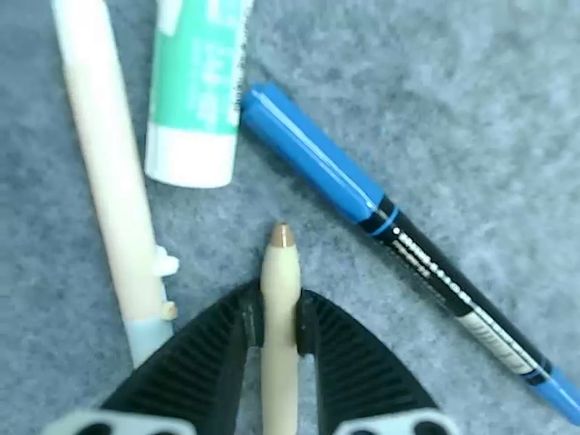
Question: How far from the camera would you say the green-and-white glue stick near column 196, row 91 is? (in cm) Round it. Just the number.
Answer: 8

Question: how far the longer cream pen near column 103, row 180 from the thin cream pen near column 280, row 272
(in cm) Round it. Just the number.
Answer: 5

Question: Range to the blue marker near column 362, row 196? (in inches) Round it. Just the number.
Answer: 4

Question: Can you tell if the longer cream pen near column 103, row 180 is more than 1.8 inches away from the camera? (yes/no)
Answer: Yes

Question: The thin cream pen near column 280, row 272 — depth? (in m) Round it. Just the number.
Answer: 0.11

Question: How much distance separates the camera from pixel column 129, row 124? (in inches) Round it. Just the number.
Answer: 4

